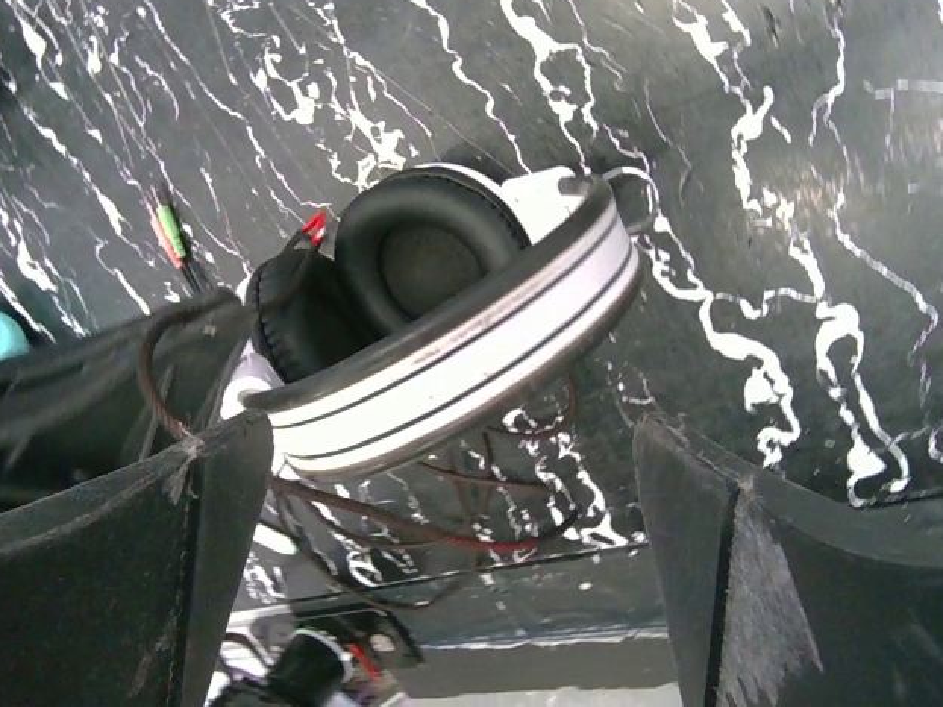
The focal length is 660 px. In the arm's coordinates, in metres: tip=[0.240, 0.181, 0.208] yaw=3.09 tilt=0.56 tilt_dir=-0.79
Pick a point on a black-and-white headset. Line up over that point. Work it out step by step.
Black-and-white headset: pixel (513, 270)
Going straight down, the gripper lands at: (516, 348)
Gap right in the image ≈ -0.006 m
Gap up in the image ≈ 0.018 m
Image right, in the arm's axes = (cos(yaw), sin(yaw)) = (cos(3.09), sin(3.09)) = (-0.999, 0.052)
Image up, in the arm's axes = (-sin(yaw), cos(yaw)) = (-0.052, -0.999)
Move = gap right × image right + gap up × image up = -0.006 × (-0.999, 0.052) + 0.018 × (-0.052, -0.999) = (0.005, -0.018) m
New position = tip + move = (0.240, 0.181) + (0.005, -0.018) = (0.245, 0.163) m
Distance to move = √(0.005² + (-0.018)²) = 0.019 m
Lined up before the move (within 0.02 m)? 0.019 < 0.02, so yes
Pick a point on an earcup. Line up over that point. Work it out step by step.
Earcup: pixel (432, 232)
Going straight down, the gripper lands at: (516, 348)
Gap right in the image ≈ -0.086 m
Gap up in the image ≈ -0.013 m (as if seen from straight overhead; perspective puts the point's pixel above the landing spot)
Image right, in the arm's axes = (cos(yaw), sin(yaw)) = (cos(3.09), sin(3.09)) = (-0.999, 0.052)
Image up, in the arm's axes = (-sin(yaw), cos(yaw)) = (-0.052, -0.999)
Move = gap right × image right + gap up × image up = -0.086 × (-0.999, 0.052) + (-0.013) × (-0.052, -0.999) = (0.087, 0.009) m
New position = tip + move = (0.240, 0.181) + (0.087, 0.009) = (0.327, 0.190) m
Distance to move = √(0.087² + 0.009²) = 0.087 m
Lined up before the move (within 0.02 m)? 0.087 ≥ 0.02, so no
